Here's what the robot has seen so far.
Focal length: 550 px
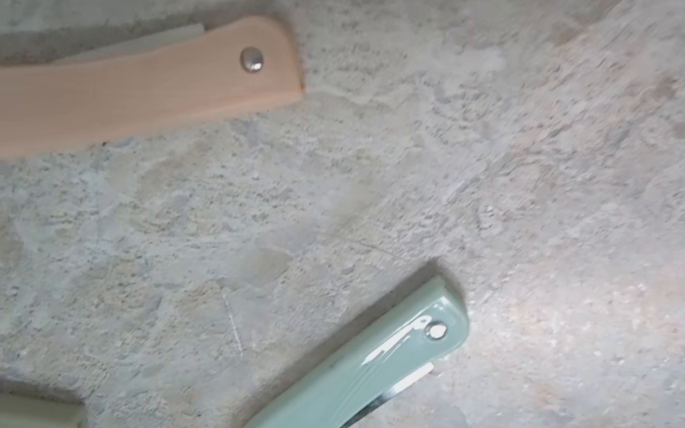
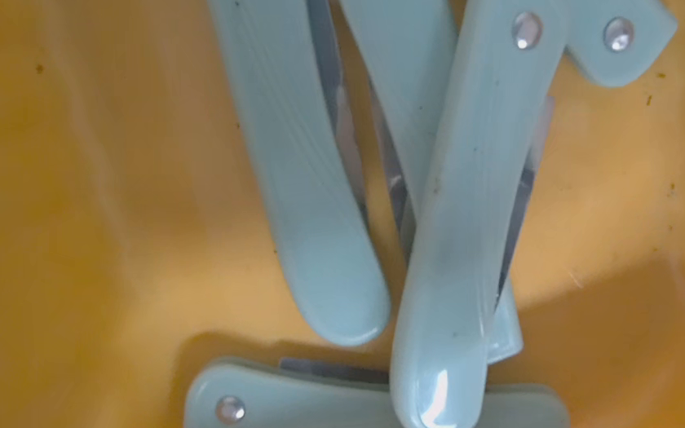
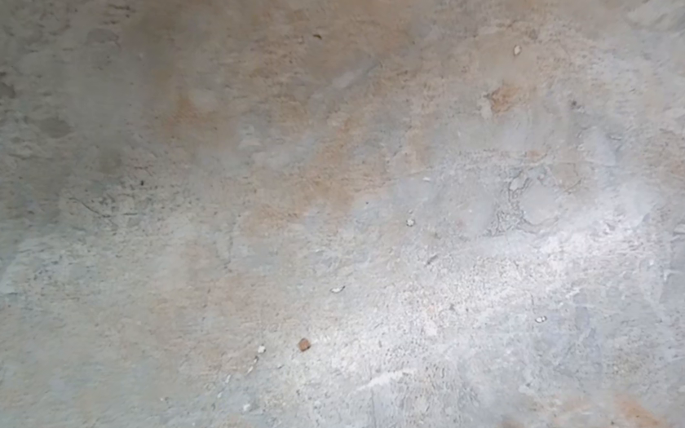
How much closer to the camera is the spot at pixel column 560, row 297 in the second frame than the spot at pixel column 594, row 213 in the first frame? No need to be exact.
28 millimetres
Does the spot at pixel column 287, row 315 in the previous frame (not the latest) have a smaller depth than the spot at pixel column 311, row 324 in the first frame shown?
yes
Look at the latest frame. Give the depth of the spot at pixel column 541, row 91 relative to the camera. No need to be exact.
approximately 143 millimetres
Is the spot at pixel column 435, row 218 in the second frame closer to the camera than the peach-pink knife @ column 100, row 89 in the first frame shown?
yes
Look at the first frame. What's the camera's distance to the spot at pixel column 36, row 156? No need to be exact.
approximately 172 millimetres
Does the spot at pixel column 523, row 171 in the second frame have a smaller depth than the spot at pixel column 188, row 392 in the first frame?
yes
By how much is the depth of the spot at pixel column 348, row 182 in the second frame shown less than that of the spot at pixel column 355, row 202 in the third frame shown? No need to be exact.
29 millimetres
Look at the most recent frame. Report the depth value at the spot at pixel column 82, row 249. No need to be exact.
approximately 153 millimetres
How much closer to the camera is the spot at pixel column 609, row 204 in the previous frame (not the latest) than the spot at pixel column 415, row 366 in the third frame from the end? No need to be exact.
50 millimetres
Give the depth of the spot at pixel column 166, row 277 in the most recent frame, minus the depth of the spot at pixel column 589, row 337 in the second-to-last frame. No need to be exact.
24 millimetres
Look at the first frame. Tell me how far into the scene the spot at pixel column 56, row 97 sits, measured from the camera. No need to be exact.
approximately 155 millimetres
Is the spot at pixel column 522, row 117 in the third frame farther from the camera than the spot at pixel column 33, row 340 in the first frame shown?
no
